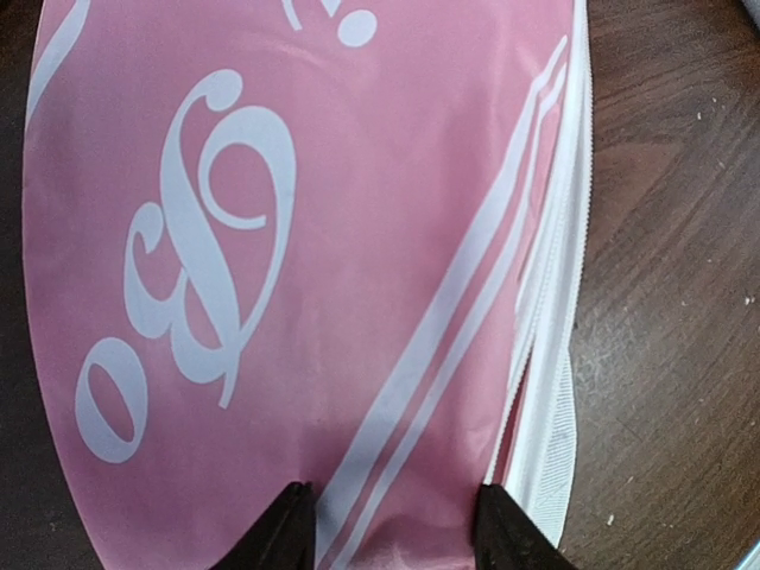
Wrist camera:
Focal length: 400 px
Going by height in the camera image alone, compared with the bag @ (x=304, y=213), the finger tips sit lower.
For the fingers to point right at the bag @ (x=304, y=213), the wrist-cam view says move up.
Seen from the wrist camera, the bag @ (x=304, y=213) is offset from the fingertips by 25 millimeters to the left.
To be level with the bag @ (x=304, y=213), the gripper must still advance 42 millimeters.
